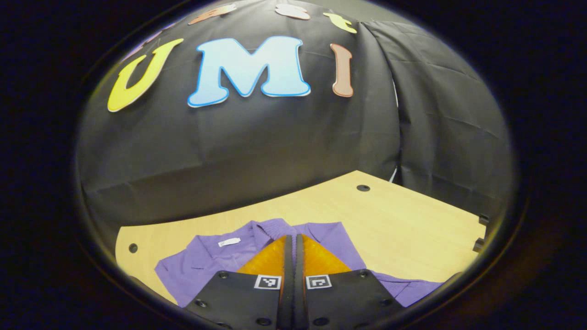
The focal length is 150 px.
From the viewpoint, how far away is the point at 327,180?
0.635 m

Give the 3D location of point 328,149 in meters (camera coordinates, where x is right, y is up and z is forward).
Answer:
(0.140, 0.089, 0.574)

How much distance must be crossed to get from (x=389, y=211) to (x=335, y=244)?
0.752ft

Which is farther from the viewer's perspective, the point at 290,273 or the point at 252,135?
the point at 252,135

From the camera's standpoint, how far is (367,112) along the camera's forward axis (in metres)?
0.588

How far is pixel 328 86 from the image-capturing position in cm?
47.2

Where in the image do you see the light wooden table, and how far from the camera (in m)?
[403, 229], 0.274 m

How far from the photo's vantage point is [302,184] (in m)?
0.577

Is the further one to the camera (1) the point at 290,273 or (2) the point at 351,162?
(2) the point at 351,162

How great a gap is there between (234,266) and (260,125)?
16.93 inches

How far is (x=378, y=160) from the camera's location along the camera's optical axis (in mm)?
707

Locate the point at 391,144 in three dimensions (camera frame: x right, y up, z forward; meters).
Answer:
(0.560, 0.158, 0.689)

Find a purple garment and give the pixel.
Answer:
[202,266]

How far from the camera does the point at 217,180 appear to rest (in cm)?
42.1

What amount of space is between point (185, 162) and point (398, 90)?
3.481 feet

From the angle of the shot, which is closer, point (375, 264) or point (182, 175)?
point (375, 264)

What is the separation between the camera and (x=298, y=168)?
0.542 meters

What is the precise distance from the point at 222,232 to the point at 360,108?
75.8cm

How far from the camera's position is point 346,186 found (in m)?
0.543
